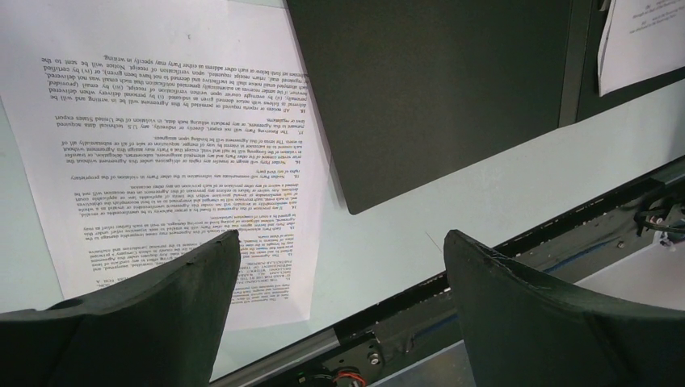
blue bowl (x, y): Blue bowl not found
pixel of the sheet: (161, 137)
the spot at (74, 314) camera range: 6.2cm
